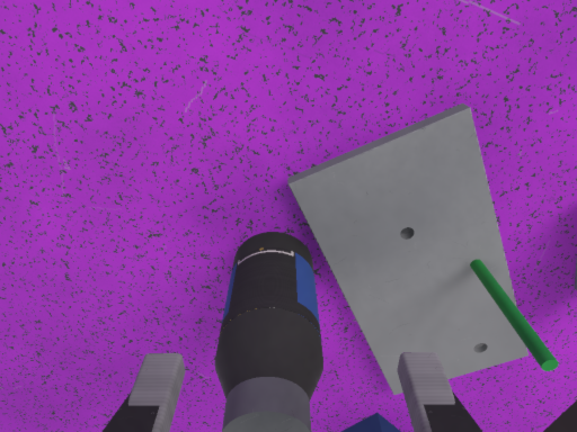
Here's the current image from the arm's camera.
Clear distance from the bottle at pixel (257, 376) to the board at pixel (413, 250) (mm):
7 mm
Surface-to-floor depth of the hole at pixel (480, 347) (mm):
4 mm
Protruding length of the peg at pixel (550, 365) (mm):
66 mm
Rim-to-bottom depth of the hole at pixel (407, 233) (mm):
6 mm
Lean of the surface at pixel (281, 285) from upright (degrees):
0°
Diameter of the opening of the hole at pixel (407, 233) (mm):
7 mm
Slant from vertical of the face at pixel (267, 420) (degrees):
90°
